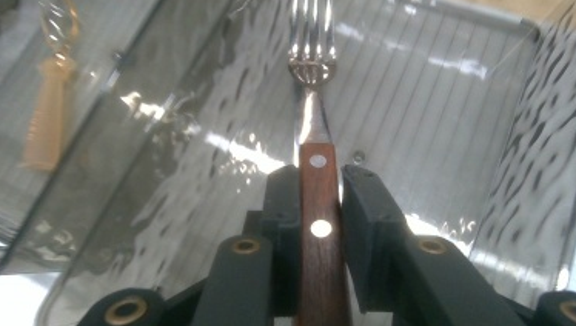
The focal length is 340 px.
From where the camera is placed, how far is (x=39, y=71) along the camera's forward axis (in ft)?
0.79

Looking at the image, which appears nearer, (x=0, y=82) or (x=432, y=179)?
(x=432, y=179)

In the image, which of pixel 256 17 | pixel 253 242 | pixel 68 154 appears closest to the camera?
pixel 253 242

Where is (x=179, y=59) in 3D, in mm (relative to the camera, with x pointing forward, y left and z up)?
(178, 57, 55)

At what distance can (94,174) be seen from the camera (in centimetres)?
15.1

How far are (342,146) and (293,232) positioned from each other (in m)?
0.14

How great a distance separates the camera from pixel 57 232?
0.14m

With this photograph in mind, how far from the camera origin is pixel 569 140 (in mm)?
131

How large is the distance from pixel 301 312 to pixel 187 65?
0.15 meters

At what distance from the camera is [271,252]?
65mm

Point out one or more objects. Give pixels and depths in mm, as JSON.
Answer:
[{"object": "fork", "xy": [311, 69], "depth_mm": 212}, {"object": "pale wooden handle", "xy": [48, 114], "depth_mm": 223}]

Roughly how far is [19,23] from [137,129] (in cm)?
16.1

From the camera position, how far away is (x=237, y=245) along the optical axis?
0.223ft

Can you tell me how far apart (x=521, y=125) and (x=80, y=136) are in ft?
0.71

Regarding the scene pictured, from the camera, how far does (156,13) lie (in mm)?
151

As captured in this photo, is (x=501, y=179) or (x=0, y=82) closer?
(x=501, y=179)

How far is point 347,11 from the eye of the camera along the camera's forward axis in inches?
9.04

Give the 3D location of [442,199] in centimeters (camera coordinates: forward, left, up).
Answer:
(18.7, -8.7, -2.1)
